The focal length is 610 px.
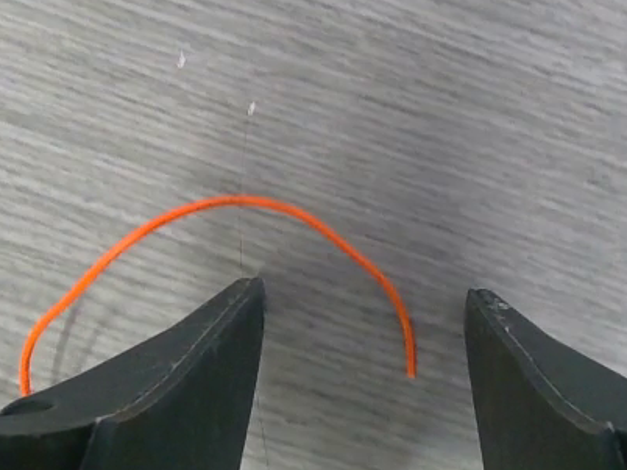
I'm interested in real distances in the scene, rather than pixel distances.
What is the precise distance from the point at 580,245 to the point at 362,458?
77 mm

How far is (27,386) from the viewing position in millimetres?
160

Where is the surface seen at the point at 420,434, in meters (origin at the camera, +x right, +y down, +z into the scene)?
(0.027, 0.050, 0.153)

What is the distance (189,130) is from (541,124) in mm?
87

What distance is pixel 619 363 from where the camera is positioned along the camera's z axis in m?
0.148

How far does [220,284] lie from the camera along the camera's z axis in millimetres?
155

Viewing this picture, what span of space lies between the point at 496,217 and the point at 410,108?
34 mm

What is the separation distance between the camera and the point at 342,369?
15.4 cm

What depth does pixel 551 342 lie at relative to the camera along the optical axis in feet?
0.333

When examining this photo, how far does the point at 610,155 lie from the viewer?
0.477 ft

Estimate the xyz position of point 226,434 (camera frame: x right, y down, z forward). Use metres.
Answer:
(-0.016, 0.038, 0.118)

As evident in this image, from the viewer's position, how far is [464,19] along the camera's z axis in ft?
0.481

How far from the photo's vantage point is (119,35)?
153 millimetres

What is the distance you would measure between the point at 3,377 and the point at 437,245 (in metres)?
0.113

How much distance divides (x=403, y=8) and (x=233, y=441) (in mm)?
106

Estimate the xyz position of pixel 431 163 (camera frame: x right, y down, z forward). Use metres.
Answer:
(0.029, -0.018, 0.149)

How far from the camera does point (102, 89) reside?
0.154 metres

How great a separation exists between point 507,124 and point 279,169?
0.057 meters
